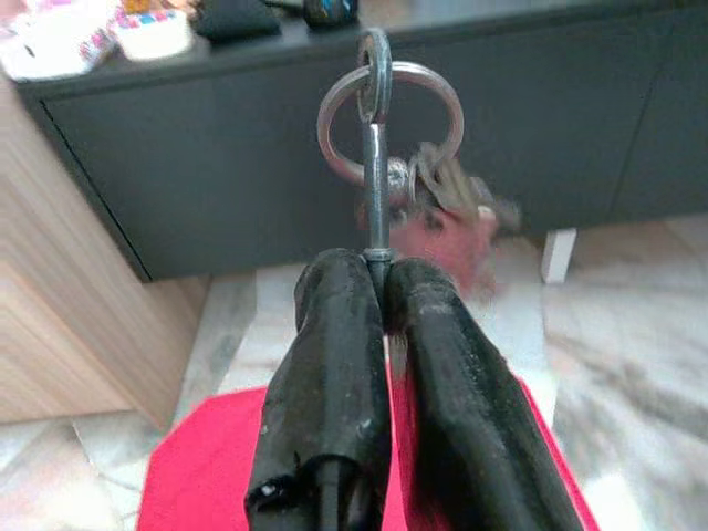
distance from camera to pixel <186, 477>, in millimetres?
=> Looks like 285 millimetres.
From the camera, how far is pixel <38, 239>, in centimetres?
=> The depth is 55.7 centimetres.
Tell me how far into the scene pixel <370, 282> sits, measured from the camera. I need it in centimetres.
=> Roughly 8.2 centimetres.
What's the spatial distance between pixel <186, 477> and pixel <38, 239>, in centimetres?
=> Looks like 42.5 centimetres.
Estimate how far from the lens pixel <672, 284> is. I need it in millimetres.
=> The camera is 866 millimetres from pixel <672, 284>.
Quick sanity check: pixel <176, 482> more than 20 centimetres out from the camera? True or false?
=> true
